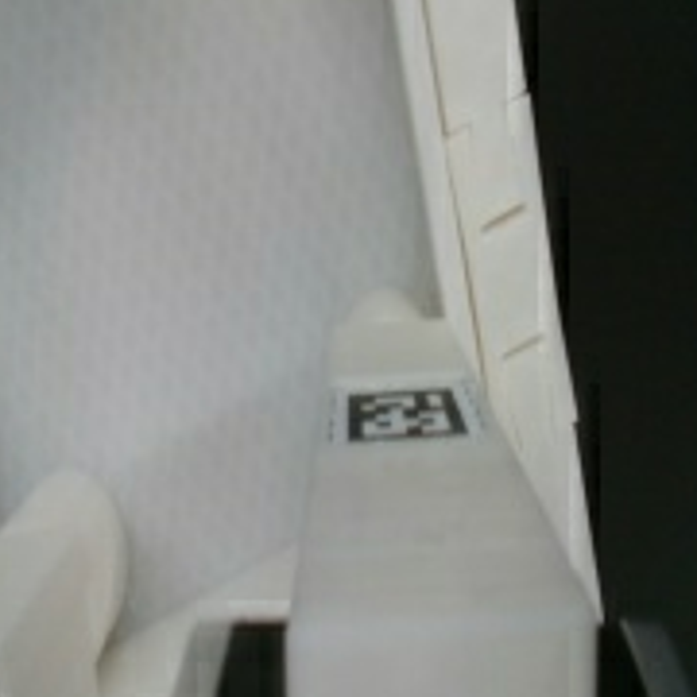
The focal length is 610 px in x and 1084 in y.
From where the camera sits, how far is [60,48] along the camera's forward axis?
0.178 meters

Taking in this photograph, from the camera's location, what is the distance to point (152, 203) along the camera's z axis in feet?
0.599

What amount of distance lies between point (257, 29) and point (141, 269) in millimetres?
52

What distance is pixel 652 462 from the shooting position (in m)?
0.190

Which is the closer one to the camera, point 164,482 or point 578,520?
point 578,520

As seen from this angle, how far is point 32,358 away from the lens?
0.619ft

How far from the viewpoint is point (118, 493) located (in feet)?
0.633

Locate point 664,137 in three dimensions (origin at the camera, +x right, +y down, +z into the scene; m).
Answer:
(0.095, -0.036, 0.178)

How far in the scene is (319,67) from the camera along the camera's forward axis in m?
0.176

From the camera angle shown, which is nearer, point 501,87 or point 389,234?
point 501,87

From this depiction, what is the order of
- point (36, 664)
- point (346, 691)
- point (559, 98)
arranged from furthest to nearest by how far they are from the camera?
1. point (559, 98)
2. point (36, 664)
3. point (346, 691)

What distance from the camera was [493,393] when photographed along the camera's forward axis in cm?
16.1

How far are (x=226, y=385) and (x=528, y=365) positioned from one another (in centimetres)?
9.0

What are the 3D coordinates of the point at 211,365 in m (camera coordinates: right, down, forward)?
(-0.041, 0.003, 0.188)

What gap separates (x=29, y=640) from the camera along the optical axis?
0.469 ft

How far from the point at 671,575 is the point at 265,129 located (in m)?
0.152

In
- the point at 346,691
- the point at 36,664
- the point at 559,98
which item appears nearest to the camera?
the point at 346,691

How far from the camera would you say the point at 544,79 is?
0.177 meters

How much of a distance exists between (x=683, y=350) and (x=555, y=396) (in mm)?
56

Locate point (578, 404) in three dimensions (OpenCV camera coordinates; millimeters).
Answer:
(72, 10, 188)

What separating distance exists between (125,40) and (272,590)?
0.097 m

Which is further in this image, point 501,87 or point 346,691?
point 501,87
